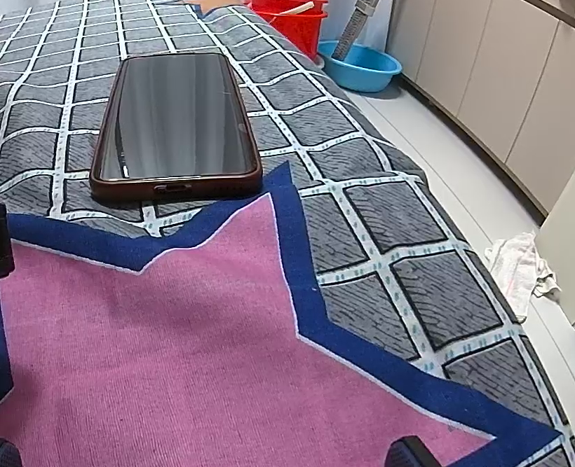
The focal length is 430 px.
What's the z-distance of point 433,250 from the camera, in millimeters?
166 mm
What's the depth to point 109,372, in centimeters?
11.5 cm
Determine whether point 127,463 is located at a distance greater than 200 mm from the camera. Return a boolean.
false
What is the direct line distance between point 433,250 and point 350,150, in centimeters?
7.3 cm
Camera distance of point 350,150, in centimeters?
21.5 cm
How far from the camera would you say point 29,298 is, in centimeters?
12.9 cm
